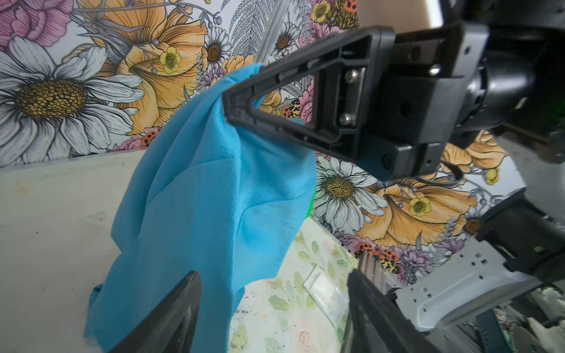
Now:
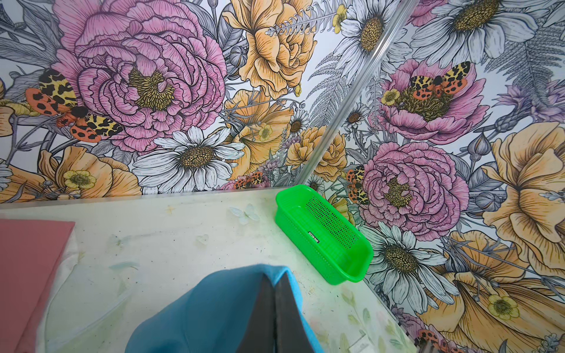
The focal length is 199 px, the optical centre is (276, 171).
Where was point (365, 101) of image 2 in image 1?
[294, 19]
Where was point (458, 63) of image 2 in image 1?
out of view
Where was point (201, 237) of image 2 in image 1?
[93, 217]
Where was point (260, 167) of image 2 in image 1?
[176, 113]
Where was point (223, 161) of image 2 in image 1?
[111, 105]
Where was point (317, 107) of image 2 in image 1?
[238, 25]
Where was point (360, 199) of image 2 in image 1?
hidden
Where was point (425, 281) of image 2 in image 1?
[361, 202]
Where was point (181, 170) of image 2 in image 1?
[28, 124]
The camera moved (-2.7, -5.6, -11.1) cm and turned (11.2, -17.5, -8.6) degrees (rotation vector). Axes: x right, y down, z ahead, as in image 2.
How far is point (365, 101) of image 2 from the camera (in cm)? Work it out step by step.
In image 1: (294, 19)
Lens distortion: small, but non-square pixels can throw off triangulation
Estimated depth ≈ 82.6 cm
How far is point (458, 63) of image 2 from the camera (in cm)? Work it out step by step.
In image 1: out of view, so can't triangulate
Estimated depth ≈ 61.1 cm
